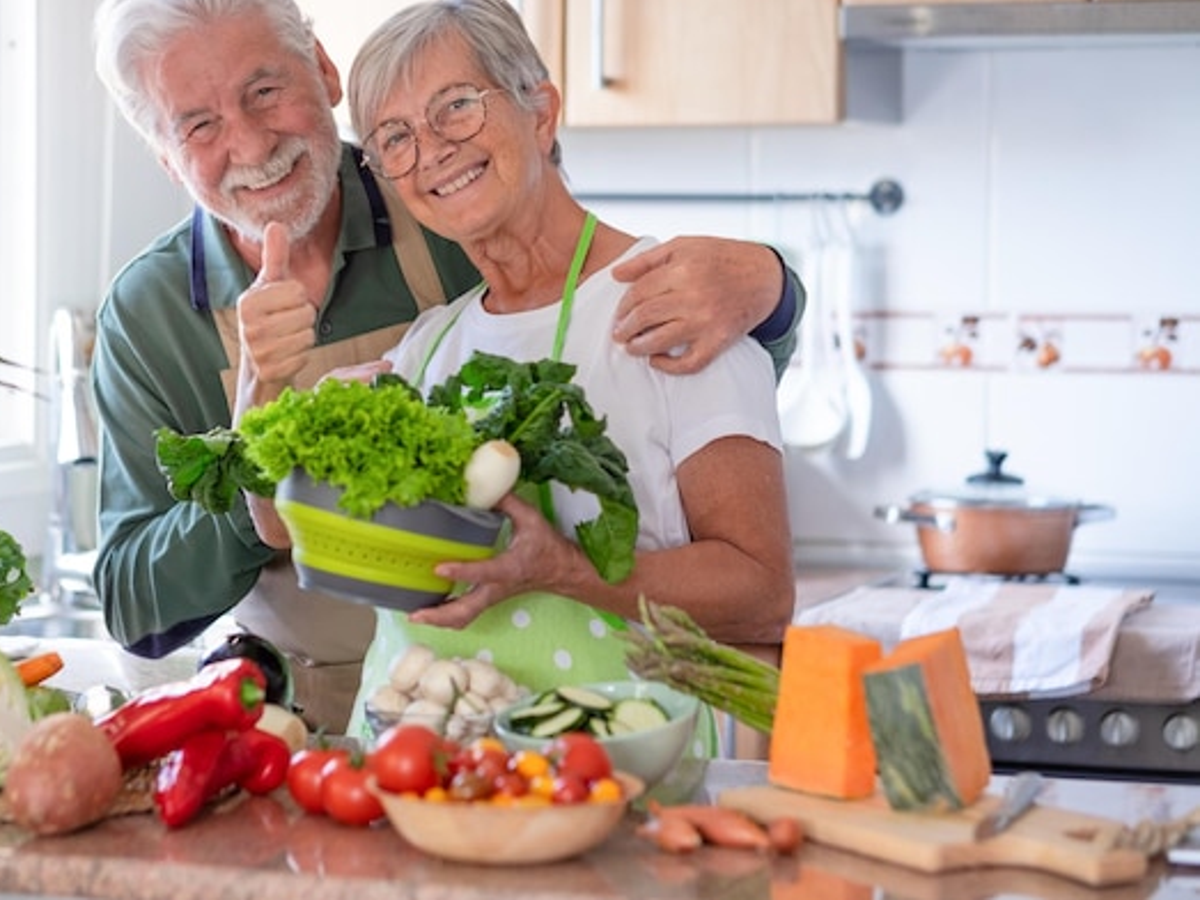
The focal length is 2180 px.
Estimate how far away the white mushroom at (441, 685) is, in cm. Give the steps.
Edges: (421, 675), (466, 690)
Actual size ≈ 4.3 cm
Size in pixels = √((466 − 421)² + (690 − 675)²) = 47 px
Depth = focal length × actual size / size in pixels = 2180 × 4.3 / 47 = 199.4 cm
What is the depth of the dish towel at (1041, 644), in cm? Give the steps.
Edges: (899, 633), (1113, 644)
Actual size ≈ 31.5 cm
Size in pixels = √((1113 − 899)² + (644 − 633)²) = 214 px
Depth = focal length × actual size / size in pixels = 2180 × 31.5 / 214 = 320.9 cm
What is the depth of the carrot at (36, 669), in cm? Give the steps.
Edges: (18, 676), (62, 658)
Actual size ≈ 4.4 cm
Size in pixels = √((62 − 18)² + (676 − 658)²) = 48 px
Depth = focal length × actual size / size in pixels = 2180 × 4.4 / 48 = 199.8 cm
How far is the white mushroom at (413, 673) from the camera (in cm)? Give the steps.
Edges: (425, 648), (396, 690)
Actual size ≈ 4.7 cm
Size in pixels = √((425 − 396)² + (690 − 648)²) = 51 px
Depth = focal length × actual size / size in pixels = 2180 × 4.7 / 51 = 200.9 cm
